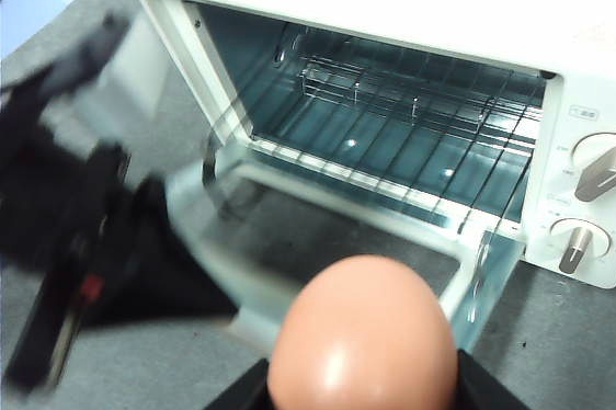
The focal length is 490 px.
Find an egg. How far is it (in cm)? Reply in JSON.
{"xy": [364, 368], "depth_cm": 9.3}
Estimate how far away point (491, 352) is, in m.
0.370
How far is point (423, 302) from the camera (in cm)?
10.7
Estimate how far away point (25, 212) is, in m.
0.222
